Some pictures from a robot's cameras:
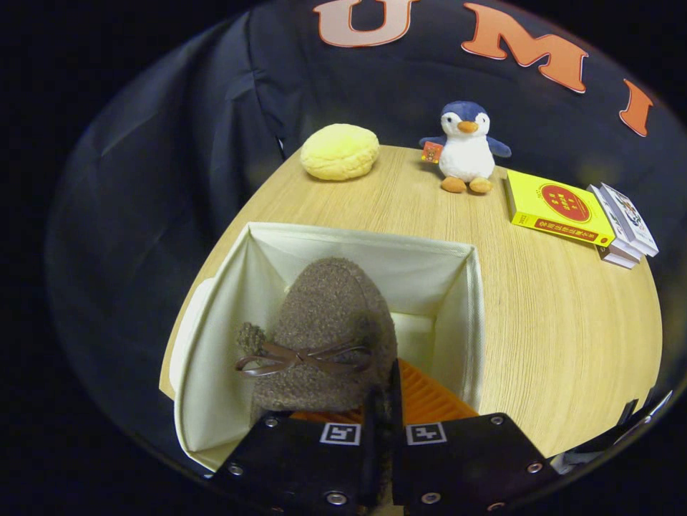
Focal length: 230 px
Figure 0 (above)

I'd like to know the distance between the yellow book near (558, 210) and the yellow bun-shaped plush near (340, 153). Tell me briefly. 46.2cm or so.
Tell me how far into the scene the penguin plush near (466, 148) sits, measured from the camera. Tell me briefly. 37.3cm, roughly.
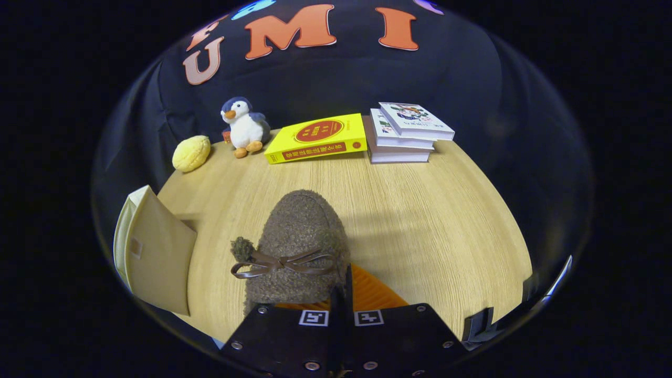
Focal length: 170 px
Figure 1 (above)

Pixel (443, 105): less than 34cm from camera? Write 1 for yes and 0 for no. 0
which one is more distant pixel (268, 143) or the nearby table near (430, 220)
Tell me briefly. Farther: pixel (268, 143)
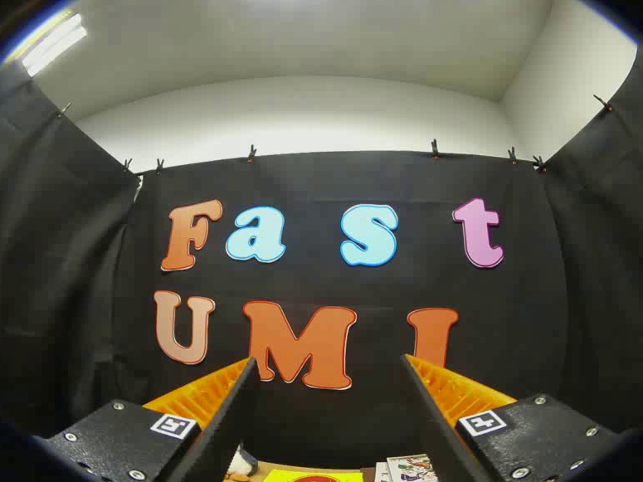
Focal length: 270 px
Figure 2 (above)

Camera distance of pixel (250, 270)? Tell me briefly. Maybe 90.2cm.
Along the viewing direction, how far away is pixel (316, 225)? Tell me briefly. Close to 92.2cm.
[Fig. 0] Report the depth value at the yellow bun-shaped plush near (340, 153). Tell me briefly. It's roughly 41.4cm from the lens.
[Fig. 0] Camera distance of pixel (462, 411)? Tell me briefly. Estimated at 7.1cm.
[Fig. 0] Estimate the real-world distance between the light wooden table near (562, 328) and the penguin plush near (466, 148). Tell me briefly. I'd say 42.5cm.
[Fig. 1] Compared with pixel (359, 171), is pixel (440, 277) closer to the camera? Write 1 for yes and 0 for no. 1
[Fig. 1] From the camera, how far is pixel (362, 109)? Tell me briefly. Maybe 58.2cm.
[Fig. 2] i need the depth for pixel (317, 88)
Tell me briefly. Somewhere near 201.9cm.
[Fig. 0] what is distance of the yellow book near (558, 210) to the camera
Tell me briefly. About 31.7cm from the camera.
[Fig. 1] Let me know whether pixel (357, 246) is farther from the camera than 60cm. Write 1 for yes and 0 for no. 0
